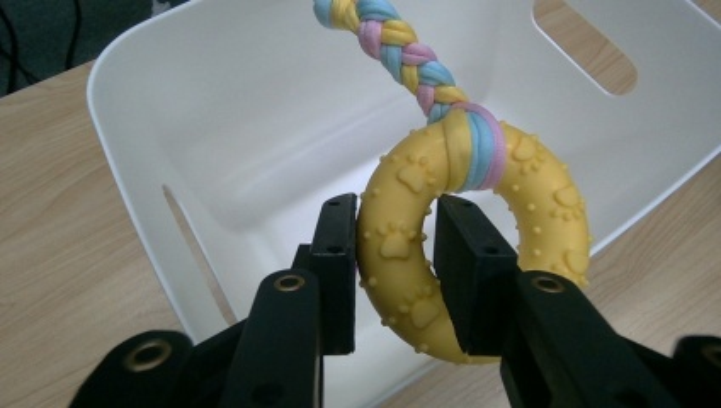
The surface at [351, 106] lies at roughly 29.5 centimeters from the camera.
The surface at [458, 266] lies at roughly 8.2 centimeters from the camera.
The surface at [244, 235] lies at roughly 26.9 centimeters from the camera.
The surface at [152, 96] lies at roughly 17.7 centimeters from the camera.
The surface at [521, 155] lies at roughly 8.8 centimeters from the camera.
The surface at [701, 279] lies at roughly 27.9 centimeters from the camera.
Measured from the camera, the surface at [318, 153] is 29.5 centimeters away.
